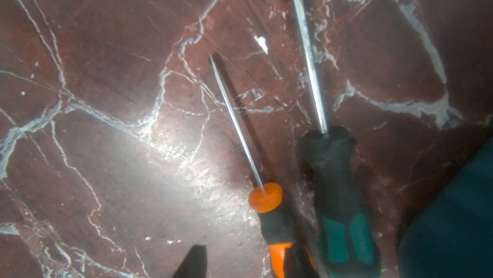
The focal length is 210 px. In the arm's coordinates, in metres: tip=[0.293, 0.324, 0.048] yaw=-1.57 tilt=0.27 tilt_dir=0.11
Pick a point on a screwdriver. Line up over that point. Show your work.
Screwdriver: pixel (348, 248)
Where the gripper would land: (247, 212)
Gap right in the picture ≈ 0.049 m
Gap up in the picture ≈ 0.000 m
Picture right, in the arm's axes = (cos(yaw), sin(yaw)) = (cos(-1.57), sin(-1.57)) = (0.001, -1.000)
Picture up, in the arm's axes = (-sin(yaw), cos(yaw)) = (1.000, 0.001)
Move = gap right × picture right + gap up × picture up = 0.049 × (0.001, -1.000) + 0.000 × (1.000, 0.001) = (0.000, -0.049) m
Target = tip + move = (0.293, 0.324) + (0.000, -0.049) = (0.293, 0.275) m
Length of the move = √(0.000² + (-0.049)²) = 0.049 m
Lined up before the move (within 0.02 m)? 0.049 ≥ 0.02, so no
